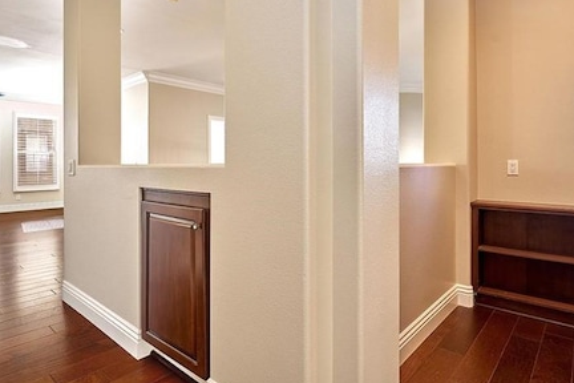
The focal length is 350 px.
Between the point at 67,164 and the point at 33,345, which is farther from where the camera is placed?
the point at 67,164

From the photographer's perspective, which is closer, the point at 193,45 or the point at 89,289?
the point at 89,289

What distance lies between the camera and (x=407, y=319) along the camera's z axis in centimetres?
206

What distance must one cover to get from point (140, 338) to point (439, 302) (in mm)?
1870

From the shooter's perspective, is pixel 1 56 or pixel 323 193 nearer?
pixel 323 193

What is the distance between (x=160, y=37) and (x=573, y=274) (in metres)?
4.68

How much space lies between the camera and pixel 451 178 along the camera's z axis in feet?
8.67

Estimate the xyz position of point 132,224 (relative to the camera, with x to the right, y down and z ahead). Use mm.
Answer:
(-878, 178, 1955)

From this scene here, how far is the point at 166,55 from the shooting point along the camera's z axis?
5002 mm

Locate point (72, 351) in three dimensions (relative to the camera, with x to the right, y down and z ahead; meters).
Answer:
(-1.22, 0.89, 1.99)

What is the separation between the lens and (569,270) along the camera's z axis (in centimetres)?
261

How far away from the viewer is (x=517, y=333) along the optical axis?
2.35 m

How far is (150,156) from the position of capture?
6186mm

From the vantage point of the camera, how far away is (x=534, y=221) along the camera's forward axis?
270 centimetres

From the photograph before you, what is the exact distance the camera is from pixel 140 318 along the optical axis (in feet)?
6.42

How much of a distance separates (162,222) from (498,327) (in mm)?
2181

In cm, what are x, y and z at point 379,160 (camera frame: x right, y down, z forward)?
(32, -11, 127)

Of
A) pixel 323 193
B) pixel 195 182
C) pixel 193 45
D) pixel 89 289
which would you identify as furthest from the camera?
pixel 193 45

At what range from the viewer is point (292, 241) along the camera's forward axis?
121 cm

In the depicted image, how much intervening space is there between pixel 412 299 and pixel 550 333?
0.97 m

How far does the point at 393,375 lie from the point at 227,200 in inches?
36.7

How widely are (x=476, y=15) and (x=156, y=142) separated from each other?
5270 mm

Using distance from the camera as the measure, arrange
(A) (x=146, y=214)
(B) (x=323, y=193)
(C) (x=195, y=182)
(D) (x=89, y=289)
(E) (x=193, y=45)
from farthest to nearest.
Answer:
(E) (x=193, y=45) → (D) (x=89, y=289) → (A) (x=146, y=214) → (C) (x=195, y=182) → (B) (x=323, y=193)
